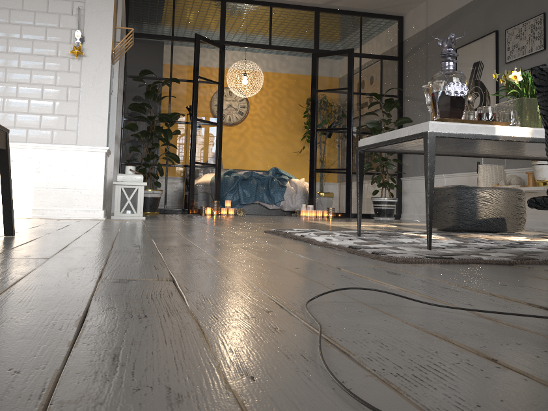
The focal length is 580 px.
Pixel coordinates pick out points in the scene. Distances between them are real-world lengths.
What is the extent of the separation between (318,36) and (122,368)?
793 cm

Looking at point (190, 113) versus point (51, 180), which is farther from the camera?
point (190, 113)

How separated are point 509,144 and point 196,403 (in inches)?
91.9

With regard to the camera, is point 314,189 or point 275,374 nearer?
point 275,374

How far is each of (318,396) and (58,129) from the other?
4500 millimetres

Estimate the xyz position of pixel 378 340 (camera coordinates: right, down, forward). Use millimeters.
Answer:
(135, 174, 770)

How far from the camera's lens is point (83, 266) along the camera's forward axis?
4.84ft

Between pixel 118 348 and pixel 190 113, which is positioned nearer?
pixel 118 348

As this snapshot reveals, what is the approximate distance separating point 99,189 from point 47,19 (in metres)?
1.45

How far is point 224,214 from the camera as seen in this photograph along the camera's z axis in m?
7.38

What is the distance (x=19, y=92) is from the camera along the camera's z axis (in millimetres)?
4518

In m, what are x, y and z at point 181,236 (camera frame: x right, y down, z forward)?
(-0.47, 0.15, 2.93)

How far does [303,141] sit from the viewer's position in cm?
1079

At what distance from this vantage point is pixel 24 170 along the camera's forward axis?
456 centimetres

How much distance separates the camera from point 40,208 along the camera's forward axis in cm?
460

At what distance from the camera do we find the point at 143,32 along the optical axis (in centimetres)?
748

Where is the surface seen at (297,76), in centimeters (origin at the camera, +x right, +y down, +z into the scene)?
(45, -244, 1076)

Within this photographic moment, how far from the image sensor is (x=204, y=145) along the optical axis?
24.3ft

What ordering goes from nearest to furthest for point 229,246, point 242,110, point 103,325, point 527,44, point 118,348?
point 118,348 < point 103,325 < point 229,246 < point 527,44 < point 242,110

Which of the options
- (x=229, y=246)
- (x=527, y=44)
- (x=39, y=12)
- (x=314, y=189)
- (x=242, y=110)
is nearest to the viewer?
(x=229, y=246)

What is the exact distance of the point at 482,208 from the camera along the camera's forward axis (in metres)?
4.22

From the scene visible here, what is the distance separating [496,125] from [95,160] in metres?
3.36

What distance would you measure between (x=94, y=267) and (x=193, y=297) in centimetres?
51
